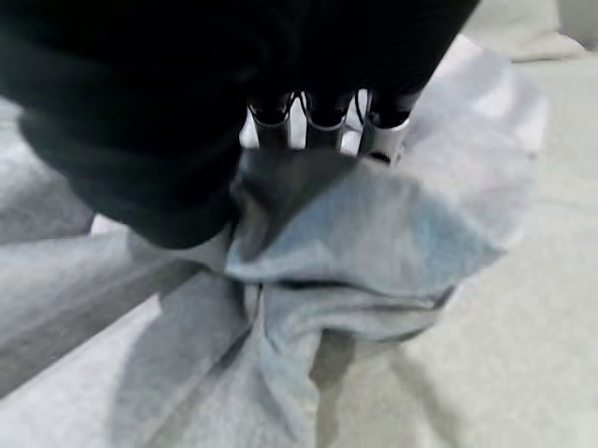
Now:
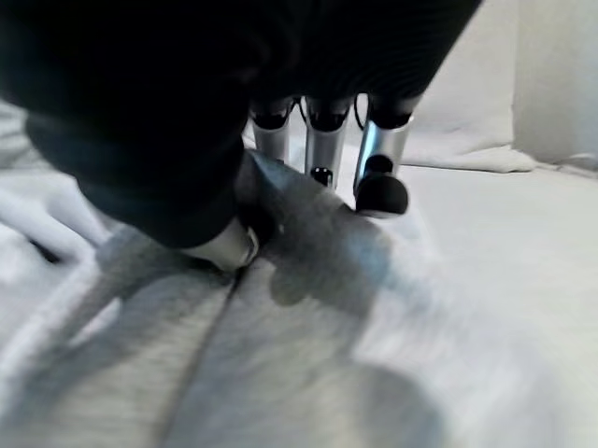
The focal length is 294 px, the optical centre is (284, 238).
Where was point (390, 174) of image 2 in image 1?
on the gripper
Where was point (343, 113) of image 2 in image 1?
on the gripper
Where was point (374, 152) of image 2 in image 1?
on the gripper
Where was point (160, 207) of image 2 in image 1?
on the gripper
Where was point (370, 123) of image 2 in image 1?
on the gripper
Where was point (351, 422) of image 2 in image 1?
out of view
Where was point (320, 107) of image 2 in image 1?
on the gripper
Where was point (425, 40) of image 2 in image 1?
on the gripper
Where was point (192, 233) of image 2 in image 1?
on the gripper
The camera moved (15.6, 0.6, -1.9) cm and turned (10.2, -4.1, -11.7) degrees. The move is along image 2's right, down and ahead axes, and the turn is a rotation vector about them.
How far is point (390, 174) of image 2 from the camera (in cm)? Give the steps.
In image 1: it moves with the camera, so can't triangulate
Depth by eye ≈ 12.0 cm
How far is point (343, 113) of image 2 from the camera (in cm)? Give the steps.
In image 1: it moves with the camera, so can't triangulate
Depth by eye ≈ 12.7 cm
